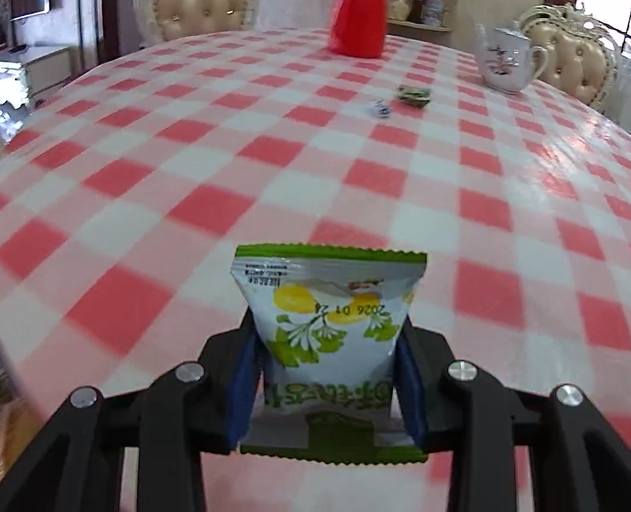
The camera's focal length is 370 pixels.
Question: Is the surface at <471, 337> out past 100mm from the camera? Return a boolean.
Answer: True

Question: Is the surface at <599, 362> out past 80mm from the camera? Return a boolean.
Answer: True

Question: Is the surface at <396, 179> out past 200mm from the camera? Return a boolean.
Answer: True

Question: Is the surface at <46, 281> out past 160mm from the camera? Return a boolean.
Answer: True

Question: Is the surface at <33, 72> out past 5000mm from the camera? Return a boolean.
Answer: False

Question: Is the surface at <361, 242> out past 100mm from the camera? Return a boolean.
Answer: True

